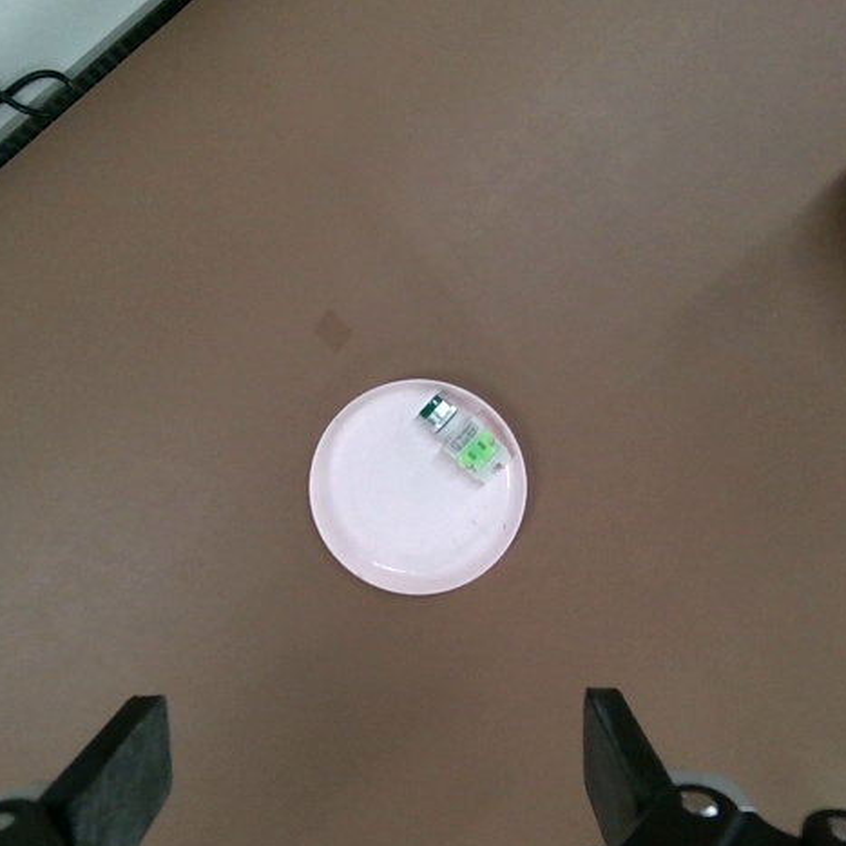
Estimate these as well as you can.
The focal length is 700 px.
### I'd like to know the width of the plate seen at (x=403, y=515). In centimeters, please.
About 18.5 cm

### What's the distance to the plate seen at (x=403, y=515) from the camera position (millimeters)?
About 612 mm

